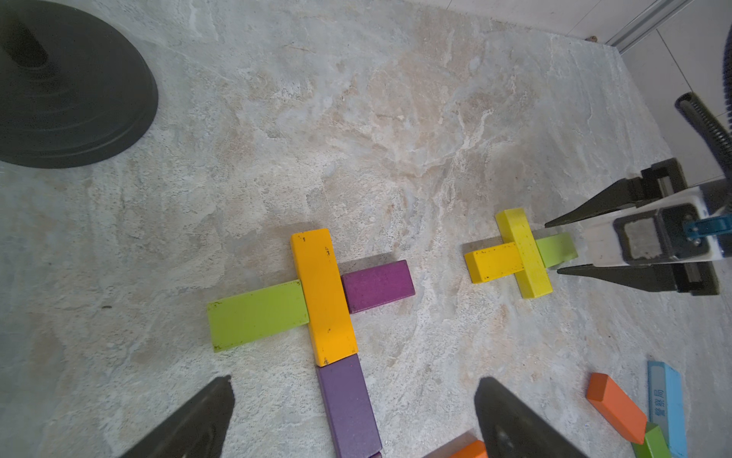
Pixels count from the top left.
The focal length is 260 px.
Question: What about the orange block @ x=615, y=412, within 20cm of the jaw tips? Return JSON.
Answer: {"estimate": false}

